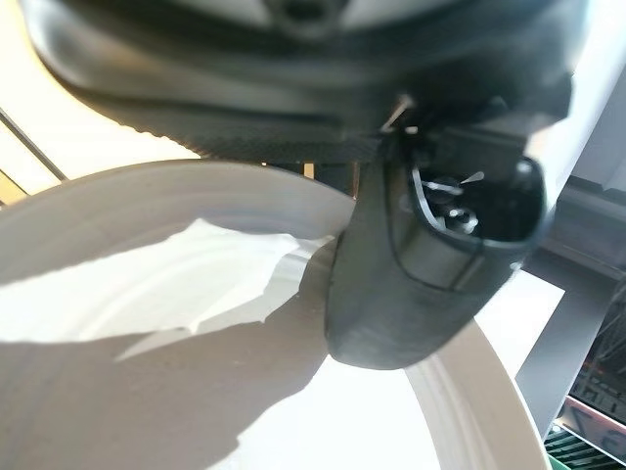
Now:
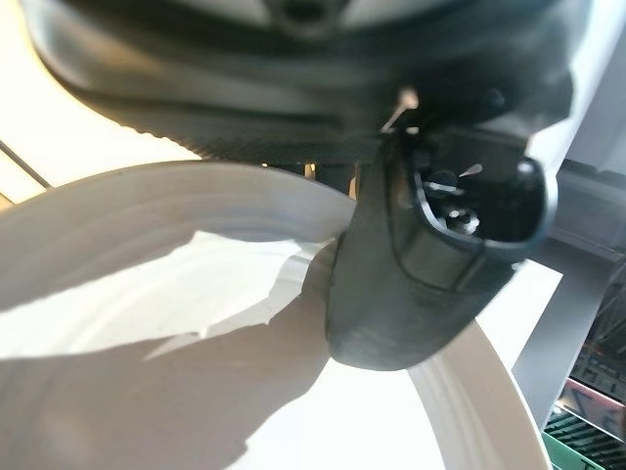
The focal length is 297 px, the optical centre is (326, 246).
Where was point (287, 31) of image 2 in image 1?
on the gripper
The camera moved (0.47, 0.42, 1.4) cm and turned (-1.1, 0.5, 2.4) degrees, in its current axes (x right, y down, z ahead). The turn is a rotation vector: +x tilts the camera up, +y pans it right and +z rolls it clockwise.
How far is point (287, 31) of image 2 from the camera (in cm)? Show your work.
Same point in image 1: it moves with the camera, so can't triangulate
Depth ≈ 5.4 cm
